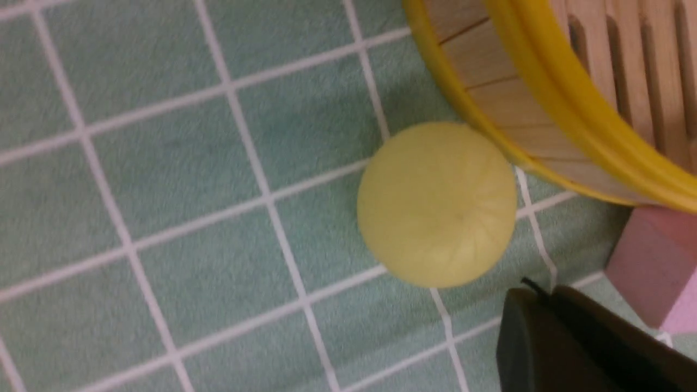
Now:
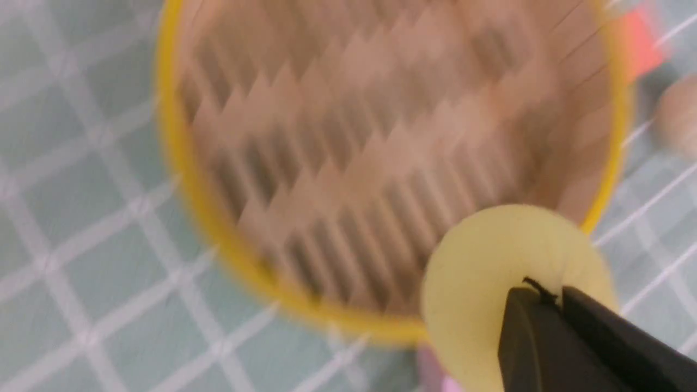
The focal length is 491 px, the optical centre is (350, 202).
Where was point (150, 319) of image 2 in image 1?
[295, 96]
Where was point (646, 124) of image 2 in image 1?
out of view
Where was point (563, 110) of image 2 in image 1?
out of view
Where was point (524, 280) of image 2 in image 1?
moved
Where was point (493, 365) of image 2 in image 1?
moved
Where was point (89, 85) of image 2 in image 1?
out of view
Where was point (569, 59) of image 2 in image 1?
out of view
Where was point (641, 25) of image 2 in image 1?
out of view
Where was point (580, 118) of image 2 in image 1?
out of view
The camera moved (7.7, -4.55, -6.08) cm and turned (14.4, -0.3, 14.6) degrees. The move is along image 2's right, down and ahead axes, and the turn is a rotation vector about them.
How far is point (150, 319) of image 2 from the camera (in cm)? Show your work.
Match in image 1: (295, 96)
Lens distortion: small
Corrected for the turn = (295, 96) rotated by (-14.4, 0.3, -14.6) degrees = (290, 236)
Parallax in x = 290 − 150 = 140 px
Pixels from centre = 290 − 350 = -60 px
Depth = (focal length × move right − pixels from centre × move ahead) ÷ parallax = (491 × 7.7 − (-60) × (-6.08)) ÷ 140 = (3780.7 − 364.8) ÷ 140 = 3415.9 ÷ 140 = 24.4 cm
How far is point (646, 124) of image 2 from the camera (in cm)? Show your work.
Match in image 1: out of view, so can't triangulate
Estimated depth ≈ 32.3 cm
